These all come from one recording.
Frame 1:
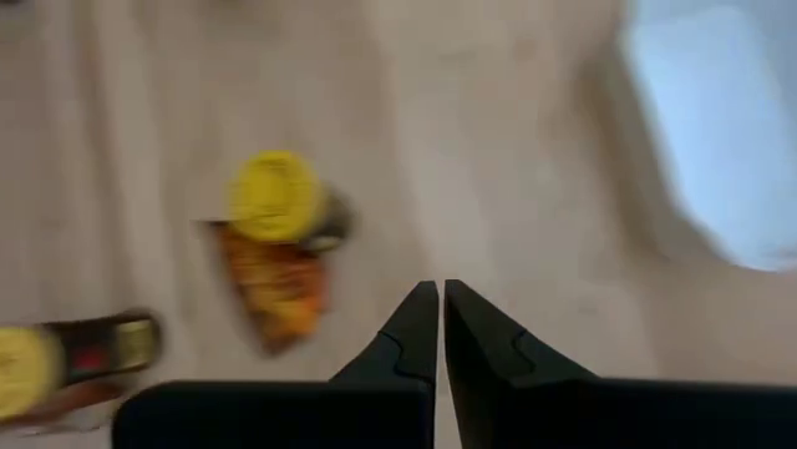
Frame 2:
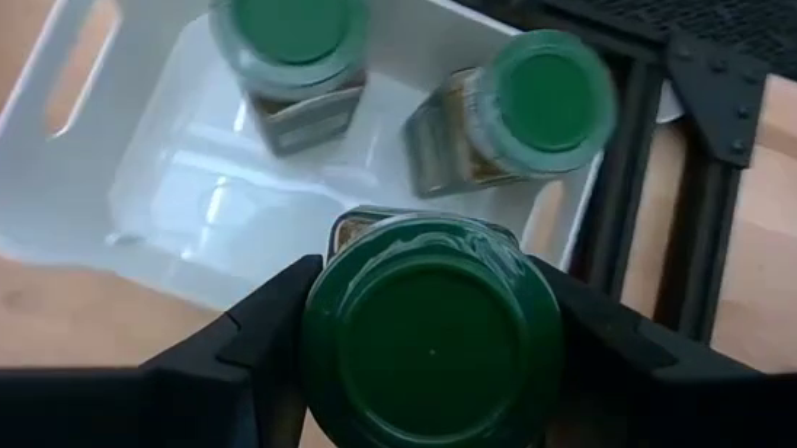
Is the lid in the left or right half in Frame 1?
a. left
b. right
a. left
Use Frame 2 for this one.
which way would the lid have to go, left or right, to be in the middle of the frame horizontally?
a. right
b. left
b. left
